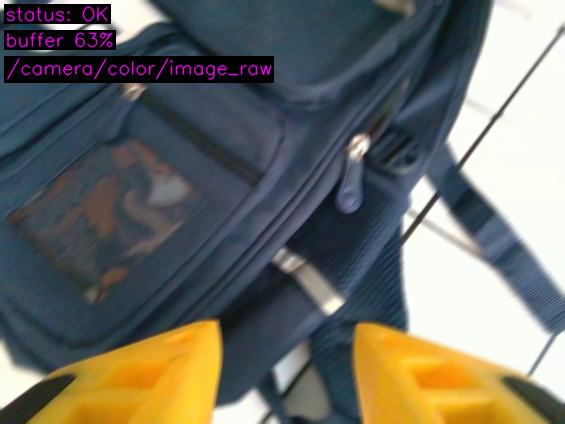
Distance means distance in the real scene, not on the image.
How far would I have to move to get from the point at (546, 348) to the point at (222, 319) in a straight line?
188 mm
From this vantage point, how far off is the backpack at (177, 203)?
189 mm
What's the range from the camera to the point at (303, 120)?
207 mm
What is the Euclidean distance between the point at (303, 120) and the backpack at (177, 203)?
87 mm
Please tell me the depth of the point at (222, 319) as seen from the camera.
189 mm
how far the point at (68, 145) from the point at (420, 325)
237 mm
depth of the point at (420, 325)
216 mm
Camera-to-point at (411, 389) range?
60 mm
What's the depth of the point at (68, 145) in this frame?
202 mm
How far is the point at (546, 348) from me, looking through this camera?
202 mm
